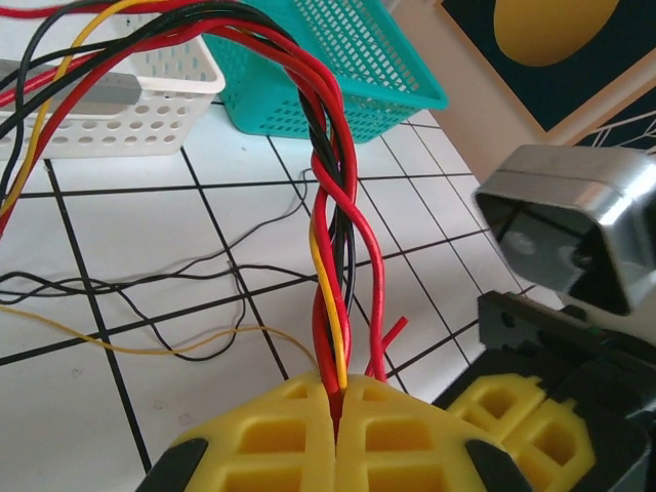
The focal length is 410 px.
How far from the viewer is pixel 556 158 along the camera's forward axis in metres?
0.111

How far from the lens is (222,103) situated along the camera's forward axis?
401mm

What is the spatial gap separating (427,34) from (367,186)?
456 millimetres

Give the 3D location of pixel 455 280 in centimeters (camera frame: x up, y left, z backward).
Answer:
(-3.7, -15.1, -47.1)

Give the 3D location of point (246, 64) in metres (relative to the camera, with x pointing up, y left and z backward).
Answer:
(0.152, 0.065, -0.332)

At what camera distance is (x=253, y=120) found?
37.5 cm

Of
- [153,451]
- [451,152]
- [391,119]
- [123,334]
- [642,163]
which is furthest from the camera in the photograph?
[451,152]

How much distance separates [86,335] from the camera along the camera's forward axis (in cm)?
22.6

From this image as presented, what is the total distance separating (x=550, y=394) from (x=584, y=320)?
41 millimetres

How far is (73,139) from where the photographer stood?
26.0 centimetres

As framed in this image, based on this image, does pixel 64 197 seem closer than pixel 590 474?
No

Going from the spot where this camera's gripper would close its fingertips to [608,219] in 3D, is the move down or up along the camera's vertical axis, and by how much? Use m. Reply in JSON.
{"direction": "up", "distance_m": 0.041}

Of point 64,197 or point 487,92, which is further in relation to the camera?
point 487,92

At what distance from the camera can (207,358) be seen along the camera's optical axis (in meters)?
0.259

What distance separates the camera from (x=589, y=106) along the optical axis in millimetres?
599

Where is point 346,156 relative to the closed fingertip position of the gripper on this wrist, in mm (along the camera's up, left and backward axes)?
(57, -4, -9)

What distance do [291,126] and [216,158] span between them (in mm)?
89

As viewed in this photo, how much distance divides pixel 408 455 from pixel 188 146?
1.100 ft

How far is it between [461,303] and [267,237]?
240mm

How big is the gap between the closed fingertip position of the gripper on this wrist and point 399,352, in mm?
276

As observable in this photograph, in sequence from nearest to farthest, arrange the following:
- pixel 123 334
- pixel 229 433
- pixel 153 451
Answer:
pixel 229 433 < pixel 153 451 < pixel 123 334

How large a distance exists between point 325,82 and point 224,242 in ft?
0.742

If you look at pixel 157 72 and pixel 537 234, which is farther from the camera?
pixel 157 72

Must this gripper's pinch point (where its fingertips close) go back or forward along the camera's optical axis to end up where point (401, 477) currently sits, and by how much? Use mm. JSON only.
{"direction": "back", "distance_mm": 34}

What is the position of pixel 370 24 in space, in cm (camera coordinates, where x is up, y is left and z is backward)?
(28.9, -5.7, -51.9)

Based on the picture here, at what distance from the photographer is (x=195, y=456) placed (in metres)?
0.060

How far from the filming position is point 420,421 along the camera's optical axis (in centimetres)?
7.0
